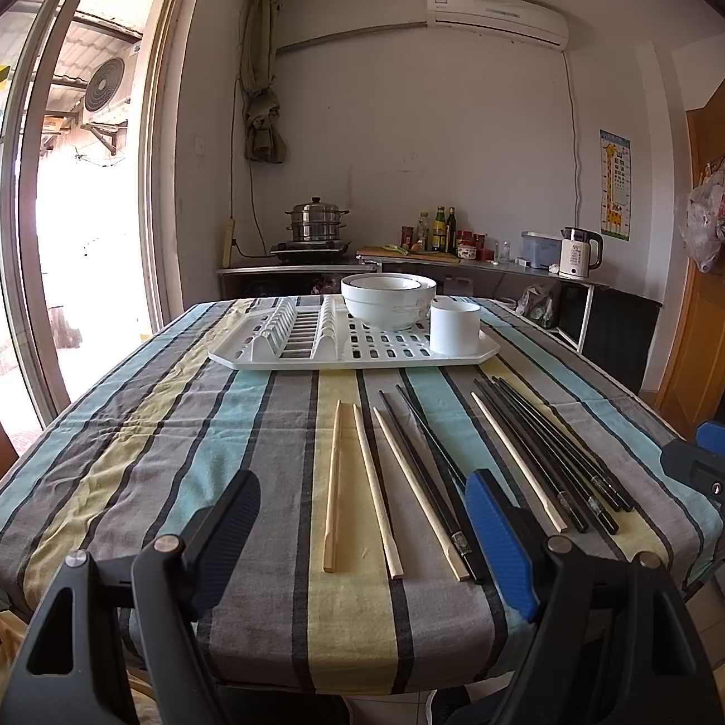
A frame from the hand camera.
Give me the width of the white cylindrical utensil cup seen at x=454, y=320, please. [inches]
Around 2.5 inches, I'd say.
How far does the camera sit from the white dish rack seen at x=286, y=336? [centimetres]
Roughly 50.4 centimetres from the viewpoint.
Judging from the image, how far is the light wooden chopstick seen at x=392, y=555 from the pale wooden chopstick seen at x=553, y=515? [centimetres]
roughly 11.9 centimetres
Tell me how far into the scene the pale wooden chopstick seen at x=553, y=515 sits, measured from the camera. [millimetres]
Approximately 200 millimetres.
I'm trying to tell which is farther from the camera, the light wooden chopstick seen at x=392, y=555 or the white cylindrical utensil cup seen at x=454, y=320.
The white cylindrical utensil cup.
